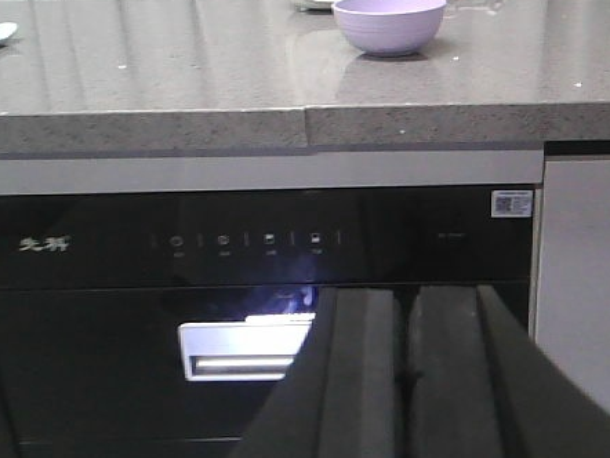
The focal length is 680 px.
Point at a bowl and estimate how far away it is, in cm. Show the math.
Position in the image: (385, 25)
Edges: (337, 24), (439, 24)
Span in pixels = 439 − 337 = 102 px
Physical span ≈ 11.7 cm
Depth = focal length × physical span ÷ span in pixels = 680 × 11.7 ÷ 102 = 78.0 cm
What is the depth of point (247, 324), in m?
0.742
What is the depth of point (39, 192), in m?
0.684
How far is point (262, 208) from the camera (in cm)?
69.3
